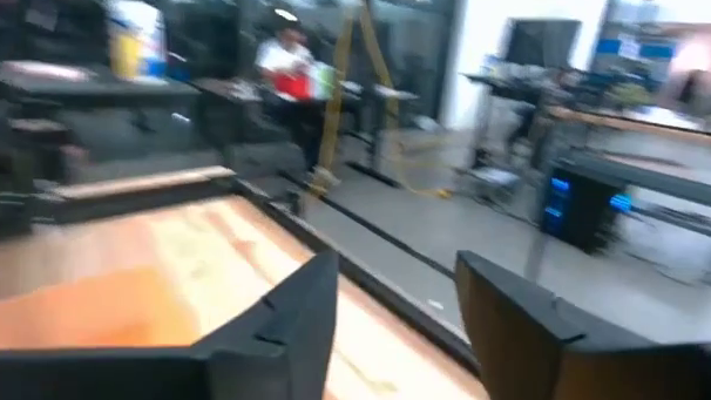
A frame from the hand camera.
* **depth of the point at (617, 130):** 2.94 m
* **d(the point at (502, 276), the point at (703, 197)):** 2.62 m
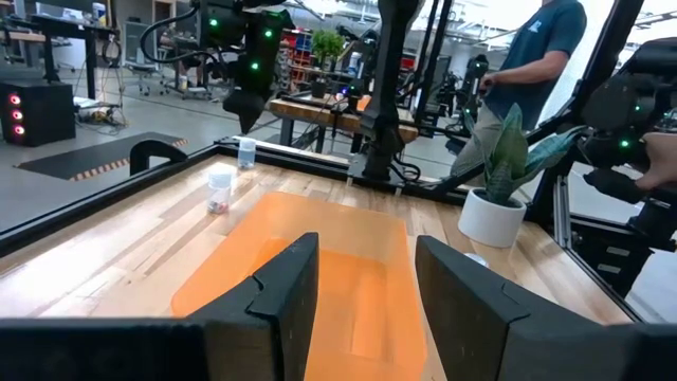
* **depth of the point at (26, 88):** 2.64 m
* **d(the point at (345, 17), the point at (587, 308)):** 3.76 m
